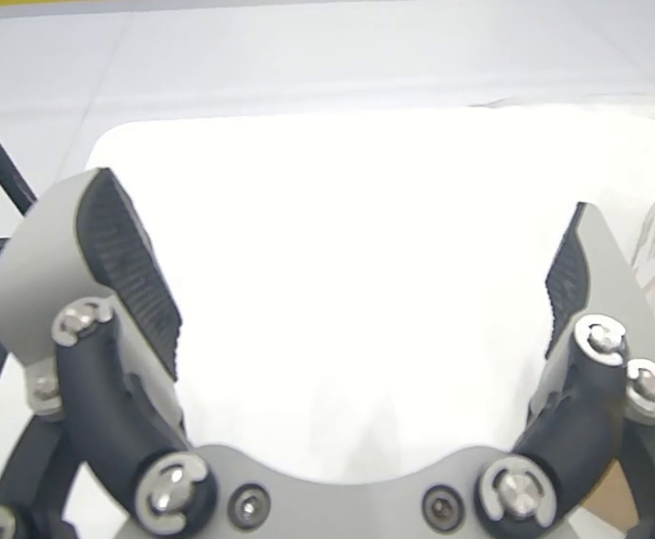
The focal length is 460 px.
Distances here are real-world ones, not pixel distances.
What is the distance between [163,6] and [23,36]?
569mm

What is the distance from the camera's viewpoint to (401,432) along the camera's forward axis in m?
0.274

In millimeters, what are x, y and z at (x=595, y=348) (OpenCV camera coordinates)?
(50, 15, 86)

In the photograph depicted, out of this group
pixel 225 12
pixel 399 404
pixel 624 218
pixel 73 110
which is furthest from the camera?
pixel 225 12

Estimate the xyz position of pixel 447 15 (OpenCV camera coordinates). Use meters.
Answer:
(0.525, -1.099, 1.828)

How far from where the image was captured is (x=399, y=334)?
11.95 inches

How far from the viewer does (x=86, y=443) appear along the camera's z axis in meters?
0.071

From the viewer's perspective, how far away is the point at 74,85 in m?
1.532

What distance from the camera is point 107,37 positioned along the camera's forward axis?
1710mm

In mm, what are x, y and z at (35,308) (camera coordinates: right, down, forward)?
(-53, 7, 86)

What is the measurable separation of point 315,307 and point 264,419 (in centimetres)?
7.4

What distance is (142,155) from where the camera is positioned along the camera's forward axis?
392mm

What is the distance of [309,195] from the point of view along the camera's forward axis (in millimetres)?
367

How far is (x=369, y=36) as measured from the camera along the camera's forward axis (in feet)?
5.695

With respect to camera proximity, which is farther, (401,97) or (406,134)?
(401,97)

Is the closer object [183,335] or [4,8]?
[183,335]

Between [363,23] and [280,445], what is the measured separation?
6.213ft

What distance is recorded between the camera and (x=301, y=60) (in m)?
1.631

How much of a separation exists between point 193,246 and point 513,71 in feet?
5.404

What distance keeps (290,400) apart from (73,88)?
1.659 metres

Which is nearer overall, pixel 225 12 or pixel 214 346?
pixel 214 346

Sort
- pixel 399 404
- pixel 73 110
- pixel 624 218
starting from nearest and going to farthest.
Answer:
pixel 399 404, pixel 624 218, pixel 73 110

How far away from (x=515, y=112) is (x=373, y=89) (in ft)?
3.971
